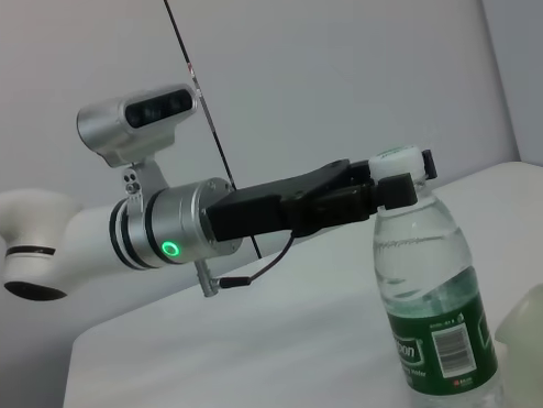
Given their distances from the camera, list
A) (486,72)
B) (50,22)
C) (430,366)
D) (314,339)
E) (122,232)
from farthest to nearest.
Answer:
(486,72) → (50,22) → (314,339) → (122,232) → (430,366)

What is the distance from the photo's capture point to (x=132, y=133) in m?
0.446

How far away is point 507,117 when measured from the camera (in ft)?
2.803

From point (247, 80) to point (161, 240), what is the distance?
1.207 feet

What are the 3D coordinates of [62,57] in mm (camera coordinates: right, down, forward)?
(-226, -158, 734)

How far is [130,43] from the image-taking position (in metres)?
0.751

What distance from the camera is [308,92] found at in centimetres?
80.6

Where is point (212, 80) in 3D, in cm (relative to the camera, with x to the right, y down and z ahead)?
(-6.9, -14.4, 78.3)

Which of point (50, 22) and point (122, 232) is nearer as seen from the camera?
point (122, 232)

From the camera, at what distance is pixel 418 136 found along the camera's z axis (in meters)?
0.846

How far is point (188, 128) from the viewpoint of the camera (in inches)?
31.06

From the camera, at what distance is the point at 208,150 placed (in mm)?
801

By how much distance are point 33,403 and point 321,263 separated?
0.377 metres

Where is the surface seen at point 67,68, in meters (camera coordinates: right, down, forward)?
(-0.221, -0.147, 0.737)

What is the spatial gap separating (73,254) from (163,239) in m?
0.081

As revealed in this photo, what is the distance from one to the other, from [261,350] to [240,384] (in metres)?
0.050

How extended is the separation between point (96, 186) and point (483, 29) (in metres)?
0.504

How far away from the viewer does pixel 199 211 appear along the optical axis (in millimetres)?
454

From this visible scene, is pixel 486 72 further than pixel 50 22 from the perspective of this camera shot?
Yes

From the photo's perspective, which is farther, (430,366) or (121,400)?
(121,400)

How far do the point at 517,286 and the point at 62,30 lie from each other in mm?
530

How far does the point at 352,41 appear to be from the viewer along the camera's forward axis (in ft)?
2.624

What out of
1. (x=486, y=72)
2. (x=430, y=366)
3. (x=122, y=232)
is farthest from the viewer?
(x=486, y=72)
